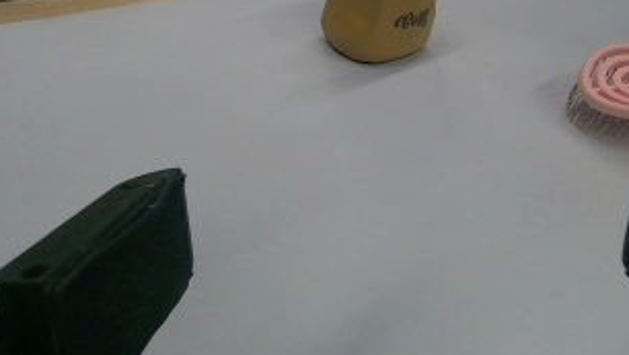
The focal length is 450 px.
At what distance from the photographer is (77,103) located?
10.46 inches

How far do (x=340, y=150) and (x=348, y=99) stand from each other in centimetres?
5.3

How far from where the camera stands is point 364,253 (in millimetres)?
195

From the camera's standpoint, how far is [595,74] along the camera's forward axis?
10.60 inches

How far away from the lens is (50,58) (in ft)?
0.99

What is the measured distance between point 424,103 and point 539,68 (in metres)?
0.12

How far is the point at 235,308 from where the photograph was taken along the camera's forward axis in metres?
0.17

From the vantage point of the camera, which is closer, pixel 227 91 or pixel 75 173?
pixel 75 173

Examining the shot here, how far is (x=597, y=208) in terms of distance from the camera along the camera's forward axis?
0.724 ft

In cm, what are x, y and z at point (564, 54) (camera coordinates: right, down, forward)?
(21.3, -10.5, 35.5)

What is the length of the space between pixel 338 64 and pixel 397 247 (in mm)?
165

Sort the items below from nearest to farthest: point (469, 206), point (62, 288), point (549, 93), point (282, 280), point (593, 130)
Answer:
point (62, 288) < point (282, 280) < point (469, 206) < point (593, 130) < point (549, 93)

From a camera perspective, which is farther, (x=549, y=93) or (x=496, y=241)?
(x=549, y=93)

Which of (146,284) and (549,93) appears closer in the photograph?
(146,284)

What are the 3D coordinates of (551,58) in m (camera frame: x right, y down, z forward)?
(0.197, -0.099, 0.347)

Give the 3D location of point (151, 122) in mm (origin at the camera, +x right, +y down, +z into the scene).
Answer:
(-90, -31, 256)

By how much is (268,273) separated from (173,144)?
98 millimetres

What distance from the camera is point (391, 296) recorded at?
17.9cm

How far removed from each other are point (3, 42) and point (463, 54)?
0.33 m

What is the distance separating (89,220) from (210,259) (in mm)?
122

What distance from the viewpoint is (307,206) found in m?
0.21

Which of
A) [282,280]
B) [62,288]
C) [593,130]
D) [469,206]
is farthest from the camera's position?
[593,130]

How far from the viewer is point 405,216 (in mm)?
212
